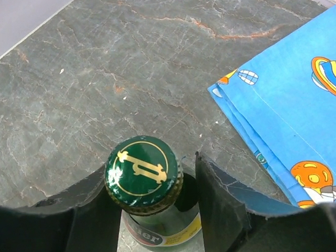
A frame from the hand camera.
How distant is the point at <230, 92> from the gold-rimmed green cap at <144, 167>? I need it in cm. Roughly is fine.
about 20 cm

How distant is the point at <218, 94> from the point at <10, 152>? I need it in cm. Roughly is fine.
about 32 cm

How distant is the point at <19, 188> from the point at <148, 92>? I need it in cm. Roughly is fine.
about 23 cm

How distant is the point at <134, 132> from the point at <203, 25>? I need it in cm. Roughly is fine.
about 18 cm

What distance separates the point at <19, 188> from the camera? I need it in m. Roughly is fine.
about 0.33 m

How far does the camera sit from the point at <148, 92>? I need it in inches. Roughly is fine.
about 13 in

